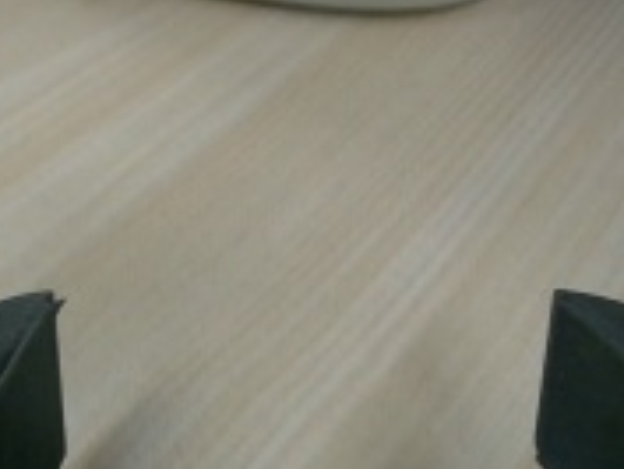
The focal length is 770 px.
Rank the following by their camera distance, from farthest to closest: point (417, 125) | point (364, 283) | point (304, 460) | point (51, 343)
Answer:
point (417, 125) → point (364, 283) → point (304, 460) → point (51, 343)

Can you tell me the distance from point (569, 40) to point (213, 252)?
107 mm

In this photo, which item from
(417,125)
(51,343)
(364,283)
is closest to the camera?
(51,343)

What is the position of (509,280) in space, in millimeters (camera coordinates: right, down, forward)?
(36, 9, 144)

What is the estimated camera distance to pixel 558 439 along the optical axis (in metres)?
0.102

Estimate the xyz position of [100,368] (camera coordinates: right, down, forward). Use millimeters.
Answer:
(-35, 22, 123)

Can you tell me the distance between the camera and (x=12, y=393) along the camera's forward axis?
0.245ft

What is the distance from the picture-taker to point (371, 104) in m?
0.171

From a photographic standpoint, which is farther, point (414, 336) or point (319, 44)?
point (319, 44)

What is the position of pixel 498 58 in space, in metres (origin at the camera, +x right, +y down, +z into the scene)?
(0.043, -0.041, 0.186)

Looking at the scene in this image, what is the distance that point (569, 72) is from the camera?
0.608ft

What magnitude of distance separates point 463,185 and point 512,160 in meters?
0.014

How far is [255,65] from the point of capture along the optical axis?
6.91 inches

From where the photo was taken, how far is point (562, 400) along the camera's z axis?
0.310ft

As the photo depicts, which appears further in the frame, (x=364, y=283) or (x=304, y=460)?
(x=364, y=283)

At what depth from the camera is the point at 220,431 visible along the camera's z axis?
0.389 ft

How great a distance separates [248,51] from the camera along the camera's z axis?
0.178 meters

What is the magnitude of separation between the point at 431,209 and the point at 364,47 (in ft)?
0.165

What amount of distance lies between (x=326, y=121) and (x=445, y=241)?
38mm

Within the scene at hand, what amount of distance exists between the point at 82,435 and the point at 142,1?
0.113m

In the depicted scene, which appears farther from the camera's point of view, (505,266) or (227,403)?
(505,266)

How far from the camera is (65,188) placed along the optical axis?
0.147 m

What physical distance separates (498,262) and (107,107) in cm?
8.6
